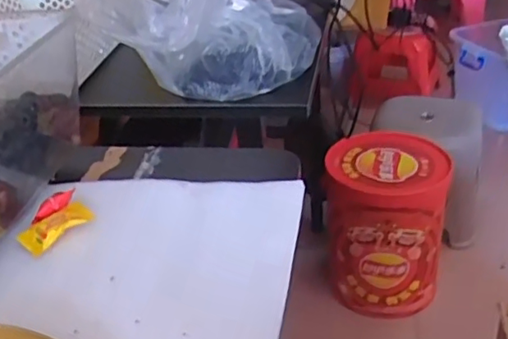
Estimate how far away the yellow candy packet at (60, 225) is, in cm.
49.6
